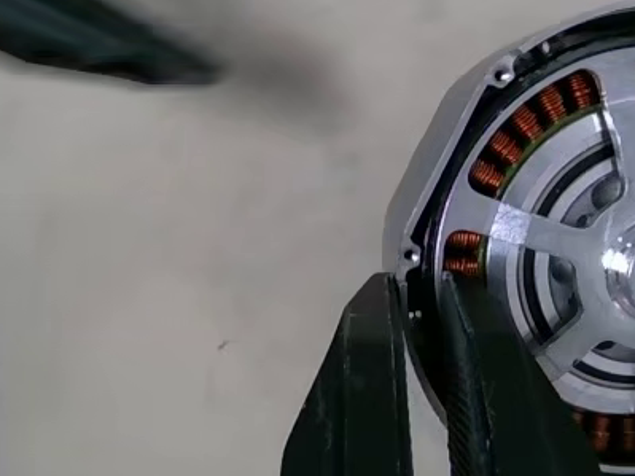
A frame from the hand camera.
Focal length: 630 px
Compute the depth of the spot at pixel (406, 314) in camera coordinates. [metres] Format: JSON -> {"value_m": 0.096}
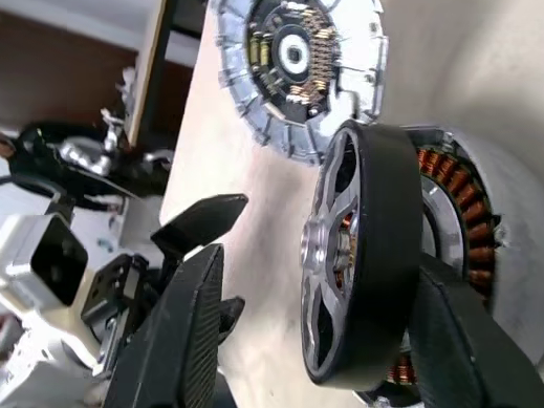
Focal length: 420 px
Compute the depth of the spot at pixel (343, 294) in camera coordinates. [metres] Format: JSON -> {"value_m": 0.090}
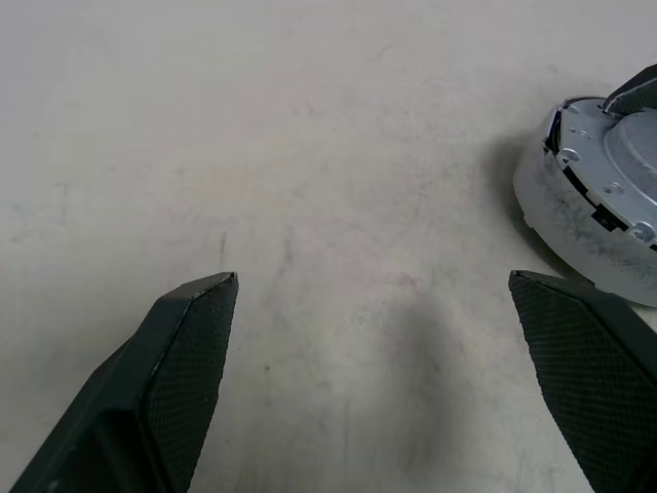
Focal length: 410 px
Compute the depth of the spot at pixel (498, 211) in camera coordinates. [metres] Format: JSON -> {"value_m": 0.169}
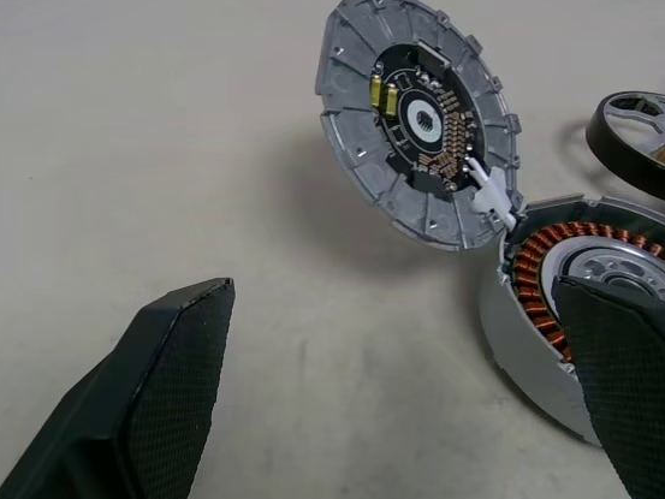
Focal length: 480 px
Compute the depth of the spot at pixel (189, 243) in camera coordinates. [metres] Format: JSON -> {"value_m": 0.176}
